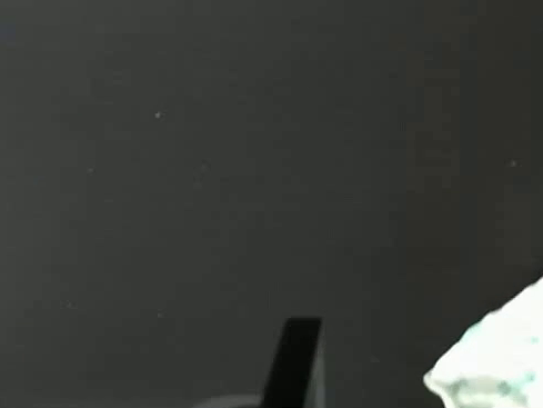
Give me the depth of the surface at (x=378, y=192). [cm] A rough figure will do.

24 centimeters

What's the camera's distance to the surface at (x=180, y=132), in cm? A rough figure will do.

25 centimeters

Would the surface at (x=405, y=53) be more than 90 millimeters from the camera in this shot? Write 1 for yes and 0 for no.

1

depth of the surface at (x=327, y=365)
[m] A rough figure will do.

0.29 meters

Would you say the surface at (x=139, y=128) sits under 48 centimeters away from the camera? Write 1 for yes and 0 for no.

1

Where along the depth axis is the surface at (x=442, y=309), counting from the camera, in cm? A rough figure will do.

26 centimeters

